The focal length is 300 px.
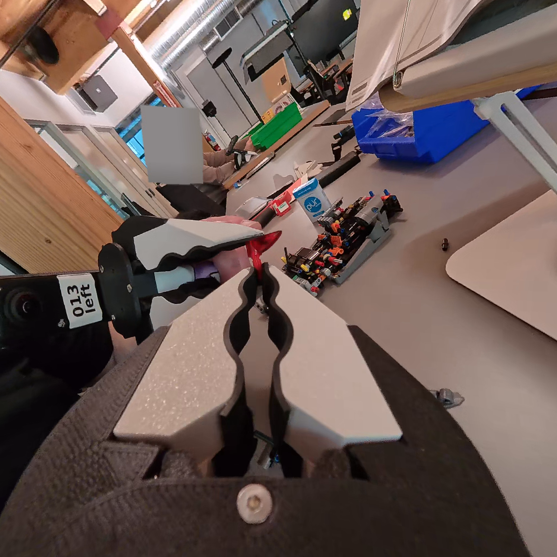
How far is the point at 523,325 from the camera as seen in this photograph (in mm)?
230

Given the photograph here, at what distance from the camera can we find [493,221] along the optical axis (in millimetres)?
328

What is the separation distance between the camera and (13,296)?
0.560 ft

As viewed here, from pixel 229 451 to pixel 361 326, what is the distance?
0.601 ft

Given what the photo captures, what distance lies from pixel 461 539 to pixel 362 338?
0.165ft

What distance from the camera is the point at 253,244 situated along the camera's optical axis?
0.154 m

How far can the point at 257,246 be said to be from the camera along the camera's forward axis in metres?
0.154

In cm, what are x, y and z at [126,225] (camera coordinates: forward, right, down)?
(20.6, -10.7, -3.6)

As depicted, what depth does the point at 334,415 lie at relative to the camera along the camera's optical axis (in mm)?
67

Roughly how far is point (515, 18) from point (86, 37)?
578.8cm

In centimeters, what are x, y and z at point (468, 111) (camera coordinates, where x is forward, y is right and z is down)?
(46.6, 26.8, -23.5)

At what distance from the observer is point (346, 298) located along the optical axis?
37.4 cm

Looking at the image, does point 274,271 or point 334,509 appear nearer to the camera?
point 334,509

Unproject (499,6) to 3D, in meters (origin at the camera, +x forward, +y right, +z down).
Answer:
(0.160, 0.105, -0.129)

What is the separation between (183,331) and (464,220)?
0.365 metres

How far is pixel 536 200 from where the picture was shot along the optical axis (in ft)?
1.021

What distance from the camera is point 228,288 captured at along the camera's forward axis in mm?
111

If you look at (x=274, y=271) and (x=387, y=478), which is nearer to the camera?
(x=387, y=478)

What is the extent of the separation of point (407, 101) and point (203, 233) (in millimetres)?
199

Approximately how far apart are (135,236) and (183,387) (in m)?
0.160
